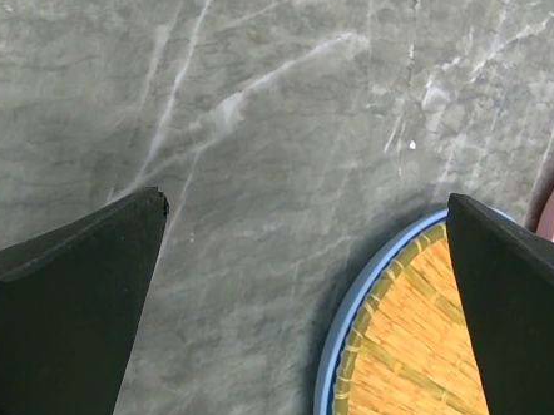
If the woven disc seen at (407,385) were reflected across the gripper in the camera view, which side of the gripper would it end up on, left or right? left
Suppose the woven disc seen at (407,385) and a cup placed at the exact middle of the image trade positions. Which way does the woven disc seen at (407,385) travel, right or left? left
